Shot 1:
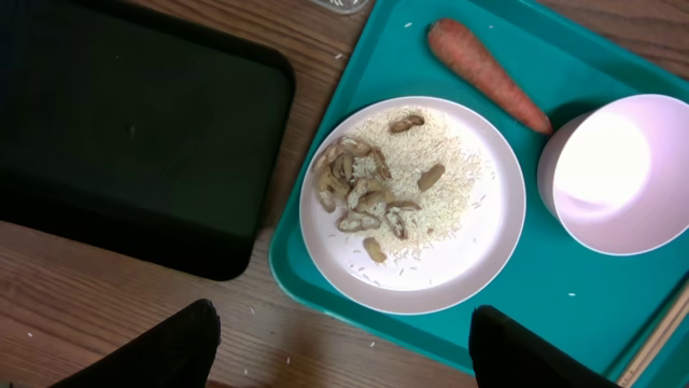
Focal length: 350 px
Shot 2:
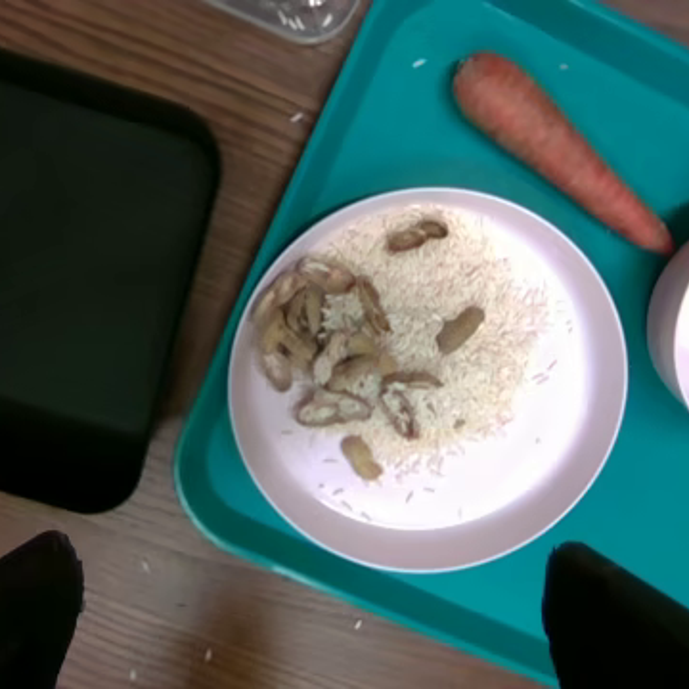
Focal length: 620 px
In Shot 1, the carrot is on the right.
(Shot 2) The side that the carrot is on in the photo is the right.
